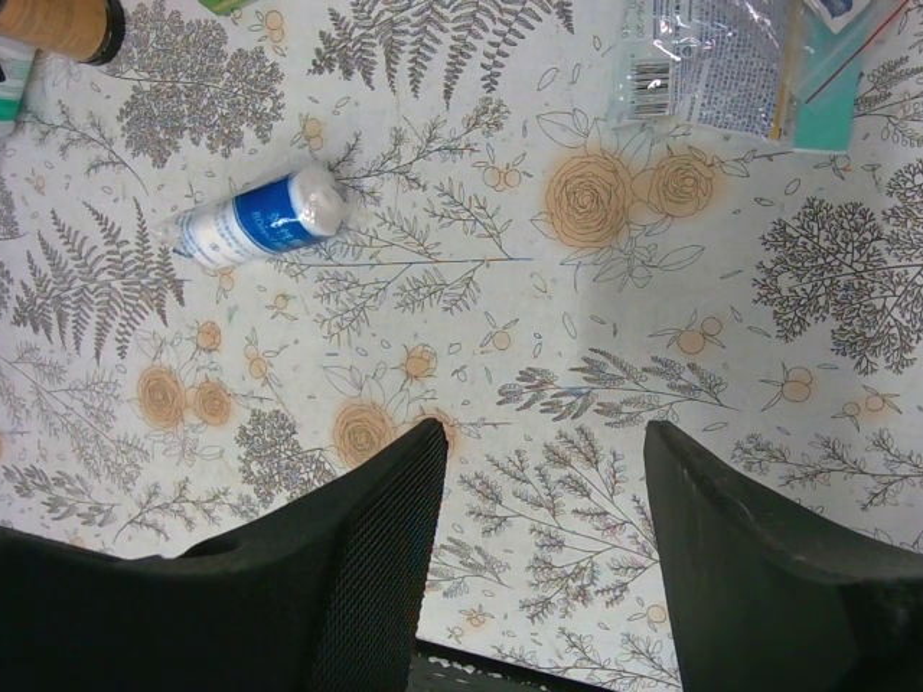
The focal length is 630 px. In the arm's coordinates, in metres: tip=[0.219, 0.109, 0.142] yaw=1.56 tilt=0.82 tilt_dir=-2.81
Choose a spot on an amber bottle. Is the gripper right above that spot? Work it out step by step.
Amber bottle: pixel (72, 32)
Going straight down, the gripper lands at: (652, 361)
Error right in the image ≈ -0.310 m
Error up in the image ≈ 0.170 m
Image right, in the arm's axes = (cos(yaw), sin(yaw)) = (cos(1.56), sin(1.56)) = (0.011, 1.000)
Image up, in the arm's axes = (-sin(yaw), cos(yaw)) = (-1.000, 0.011)
Move = error right × image right + error up × image up = -0.310 × (0.011, 1.000) + 0.170 × (-1.000, 0.011) = (-0.173, -0.308) m
Target = tip + move = (0.219, 0.109) + (-0.173, -0.308) = (0.046, -0.199) m
Length of the move = √((-0.173)² + (-0.308)²) = 0.353 m
Lined up (within 0.02 m)? 0.353 ≥ 0.02, so no
